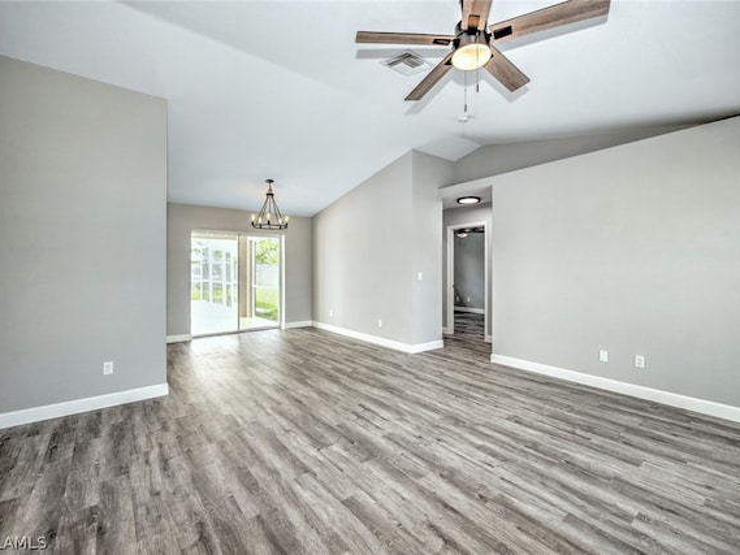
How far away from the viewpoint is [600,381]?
3.88 meters

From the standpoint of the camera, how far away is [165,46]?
2902 mm

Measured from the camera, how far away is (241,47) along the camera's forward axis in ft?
9.79

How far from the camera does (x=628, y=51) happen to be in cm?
259

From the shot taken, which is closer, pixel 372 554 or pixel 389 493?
pixel 372 554

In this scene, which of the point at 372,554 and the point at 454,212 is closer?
the point at 372,554

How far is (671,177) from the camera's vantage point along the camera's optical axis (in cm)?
343

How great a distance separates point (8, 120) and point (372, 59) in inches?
128

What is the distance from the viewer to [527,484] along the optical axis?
7.01 ft

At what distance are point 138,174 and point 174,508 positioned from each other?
10.3 feet

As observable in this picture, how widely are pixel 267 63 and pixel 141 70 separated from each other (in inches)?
46.9

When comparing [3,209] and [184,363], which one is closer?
[3,209]

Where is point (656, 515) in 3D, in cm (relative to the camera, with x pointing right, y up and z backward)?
(164, -136, -188)

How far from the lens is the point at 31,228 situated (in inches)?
117

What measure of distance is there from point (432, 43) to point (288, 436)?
3.08 m

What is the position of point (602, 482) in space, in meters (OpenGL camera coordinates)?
(1.53, -1.35, -2.16)

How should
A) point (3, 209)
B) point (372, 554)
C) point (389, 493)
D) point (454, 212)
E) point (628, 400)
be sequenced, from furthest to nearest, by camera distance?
point (454, 212) > point (628, 400) > point (3, 209) > point (389, 493) > point (372, 554)

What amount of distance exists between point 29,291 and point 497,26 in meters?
4.25

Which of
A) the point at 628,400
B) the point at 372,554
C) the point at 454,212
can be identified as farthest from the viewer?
the point at 454,212

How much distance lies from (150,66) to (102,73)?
18.7 inches

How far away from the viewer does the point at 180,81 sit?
3332 millimetres

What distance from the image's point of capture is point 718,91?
2.90 metres

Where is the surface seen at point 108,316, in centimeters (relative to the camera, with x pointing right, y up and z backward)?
(-261, -39, -330)
